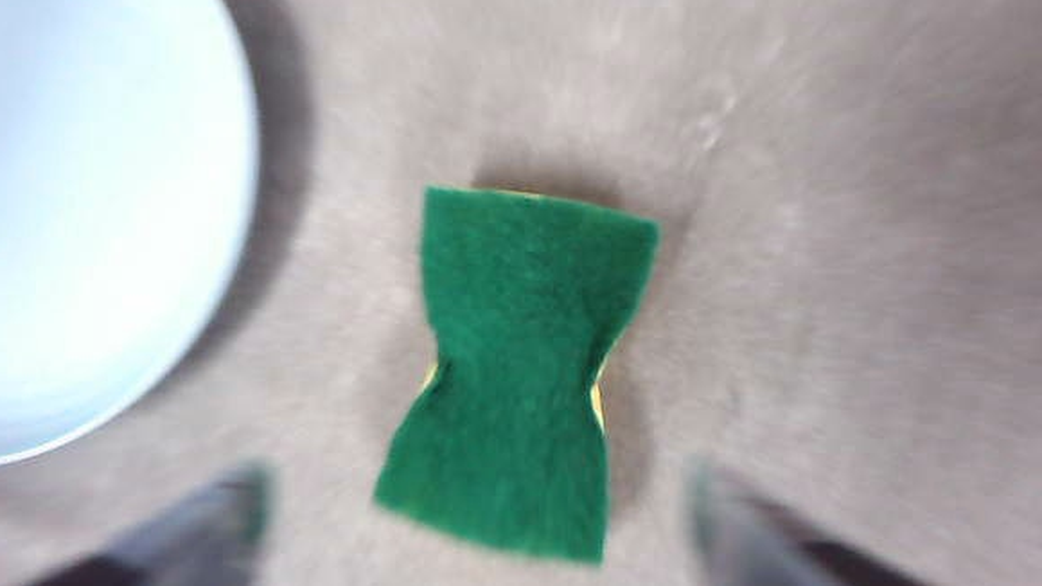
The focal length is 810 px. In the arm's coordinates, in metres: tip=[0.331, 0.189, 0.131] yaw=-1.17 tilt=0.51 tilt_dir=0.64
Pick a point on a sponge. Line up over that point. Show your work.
Sponge: at (514, 371)
Going straight down, the gripper lands at: (522, 455)
Gap right in the picture ≈ -0.002 m
Gap up in the picture ≈ 0.024 m
Picture right, in the arm's axes = (cos(yaw), sin(yaw)) = (cos(-1.17), sin(-1.17)) = (0.390, -0.921)
Picture up, in the arm's axes = (-sin(yaw), cos(yaw)) = (0.921, 0.390)
Move = gap right × picture right + gap up × picture up = -0.002 × (0.390, -0.921) + 0.024 × (0.921, 0.390) = (0.021, 0.011) m
Target = tip + move = (0.331, 0.189) + (0.021, 0.011) = (0.352, 0.200) m
Length of the move = √(0.021² + 0.011²) = 0.024 m
Lined up before moving (within 0.02 m)? 0.024 ≥ 0.02, so no
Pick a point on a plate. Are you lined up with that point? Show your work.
Plate: at (45, 164)
Going straight down, the gripper lands at: (522, 455)
Gap right in the picture ≈ -0.168 m
Gap up in the picture ≈ 0.096 m
Picture right, in the arm's axes = (cos(yaw), sin(yaw)) = (cos(-1.17), sin(-1.17)) = (0.390, -0.921)
Picture up, in the arm's axes = (-sin(yaw), cos(yaw)) = (0.921, 0.390)
Move = gap right × picture right + gap up × picture up = -0.168 × (0.390, -0.921) + 0.096 × (0.921, 0.390) = (0.023, 0.192) m
Target = tip + move = (0.331, 0.189) + (0.023, 0.192) = (0.354, 0.381) m
Length of the move = √(0.023² + 0.192²) = 0.193 m
Lined up (within 0.02 m)? 0.193 ≥ 0.02, so no
